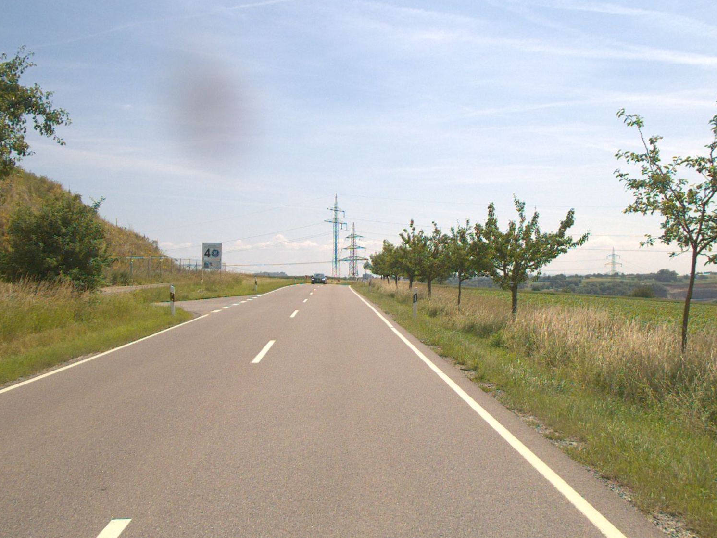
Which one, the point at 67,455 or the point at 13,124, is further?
the point at 13,124

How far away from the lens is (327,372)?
39.2 ft

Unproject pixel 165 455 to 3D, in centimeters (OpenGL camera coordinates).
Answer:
(-161, -148, -644)

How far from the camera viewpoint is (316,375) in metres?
11.5

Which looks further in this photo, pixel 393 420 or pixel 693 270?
pixel 693 270

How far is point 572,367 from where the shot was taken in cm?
1435

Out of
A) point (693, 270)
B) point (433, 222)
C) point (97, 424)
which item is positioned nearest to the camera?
point (97, 424)

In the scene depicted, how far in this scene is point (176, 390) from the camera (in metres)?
10.1

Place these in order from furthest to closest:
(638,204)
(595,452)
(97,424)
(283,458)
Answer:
(638,204), (97,424), (595,452), (283,458)

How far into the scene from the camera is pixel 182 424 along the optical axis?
7724 mm

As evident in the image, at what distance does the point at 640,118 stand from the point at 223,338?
10.0 metres

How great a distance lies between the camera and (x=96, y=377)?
11.4m

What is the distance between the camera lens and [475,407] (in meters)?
9.02

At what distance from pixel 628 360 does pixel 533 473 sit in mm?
6136

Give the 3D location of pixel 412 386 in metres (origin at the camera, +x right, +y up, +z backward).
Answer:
(0.73, -1.53, -10.60)

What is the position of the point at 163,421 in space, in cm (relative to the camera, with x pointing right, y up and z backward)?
(-198, -148, -786)

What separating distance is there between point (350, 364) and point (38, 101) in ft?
23.7

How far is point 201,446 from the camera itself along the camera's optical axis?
6.70 m

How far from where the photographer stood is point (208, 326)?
2138 cm

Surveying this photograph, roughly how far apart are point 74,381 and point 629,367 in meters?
8.11

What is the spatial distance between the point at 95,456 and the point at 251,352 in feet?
27.4

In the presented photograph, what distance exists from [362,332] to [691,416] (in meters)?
11.0
